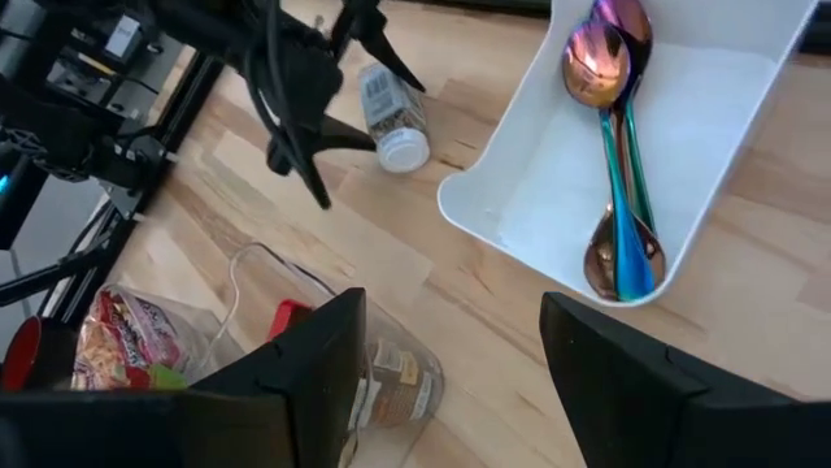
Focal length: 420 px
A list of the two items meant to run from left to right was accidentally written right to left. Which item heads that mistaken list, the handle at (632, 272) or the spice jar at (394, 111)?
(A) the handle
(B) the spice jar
(A)
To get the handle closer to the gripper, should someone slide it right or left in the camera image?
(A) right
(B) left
(B)
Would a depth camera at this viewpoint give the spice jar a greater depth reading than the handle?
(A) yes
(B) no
(A)
